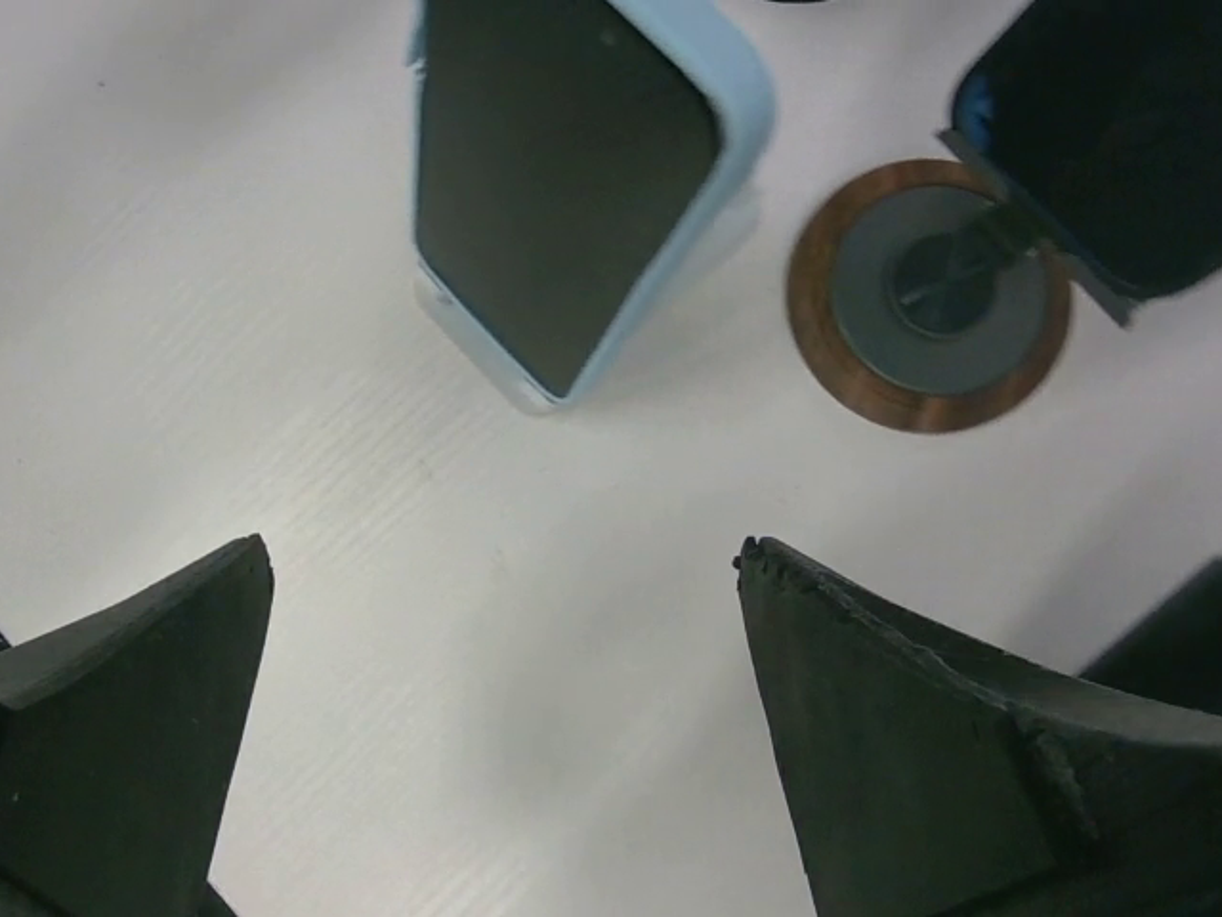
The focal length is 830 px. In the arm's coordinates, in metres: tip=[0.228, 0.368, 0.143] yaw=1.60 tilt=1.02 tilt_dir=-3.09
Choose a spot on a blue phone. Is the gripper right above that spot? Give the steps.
Blue phone: at (568, 180)
Where the gripper would land: (521, 562)
Offset right in the picture ≈ 0.013 m
Offset up in the picture ≈ 0.075 m
Picture right, in the arm's axes = (cos(yaw), sin(yaw)) = (cos(1.60), sin(1.60)) = (-0.029, 1.000)
Picture up, in the arm's axes = (-sin(yaw), cos(yaw)) = (-1.000, -0.029)
Move = offset right × picture right + offset up × picture up = 0.013 × (-0.029, 1.000) + 0.075 × (-1.000, -0.029) = (-0.075, 0.011) m
New position = tip + move = (0.228, 0.368) + (-0.075, 0.011) = (0.153, 0.379) m
Length of the move = √((-0.075)² + 0.011²) = 0.076 m
Lined up (within 0.02 m)? 0.076 ≥ 0.02, so no
